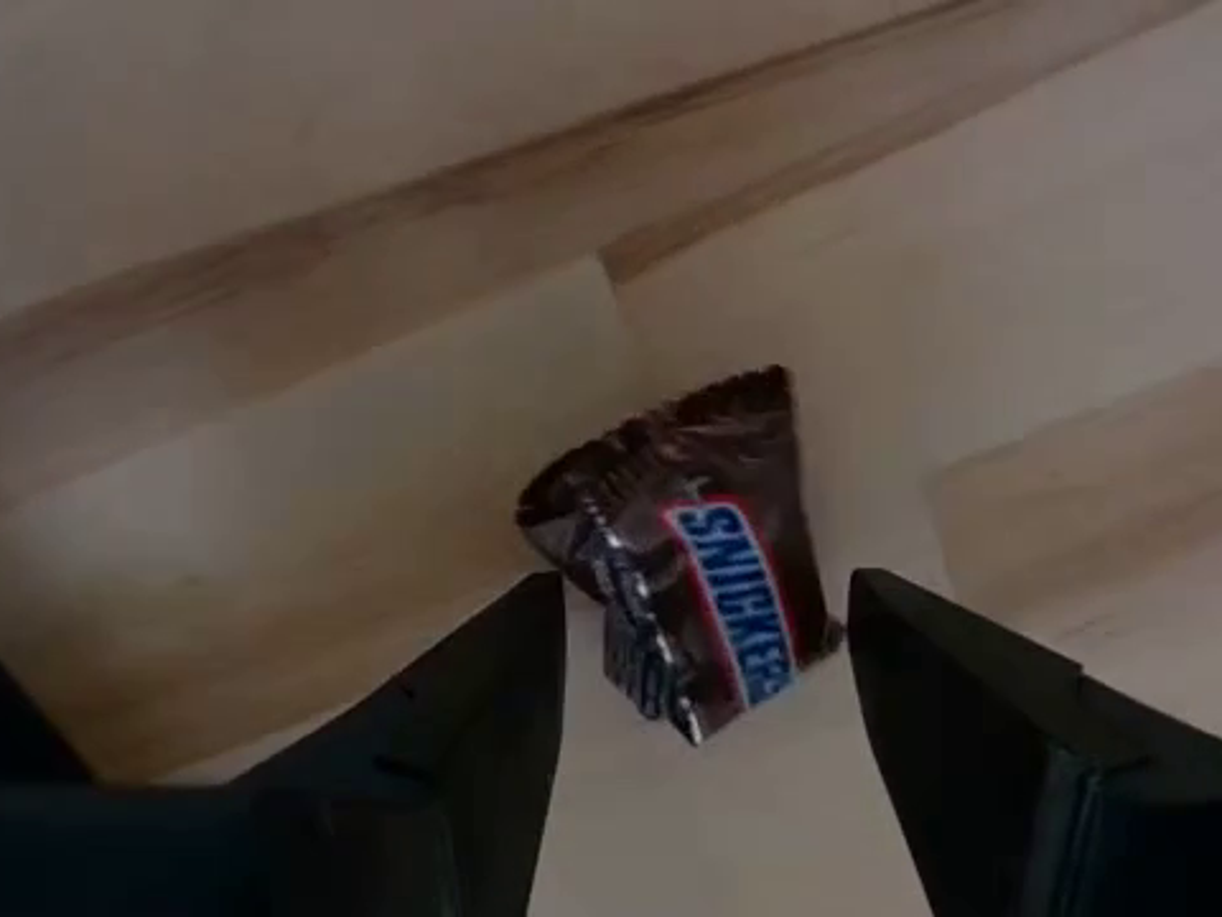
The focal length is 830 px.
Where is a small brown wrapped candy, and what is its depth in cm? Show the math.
Pixel: (678, 584)
Edge pixels: (634, 417), (790, 680)
Apparent span = sqrt((790 - 634)^2 + (680 - 417)^2) = 306 px
Actual span: about 3.9 cm
Distance = focal length * actual span / apparent span = 830 * 3.9 / 306 = 10.6 cm
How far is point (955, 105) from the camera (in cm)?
10.0
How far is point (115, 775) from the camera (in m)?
0.12
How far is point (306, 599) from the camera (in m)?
0.12
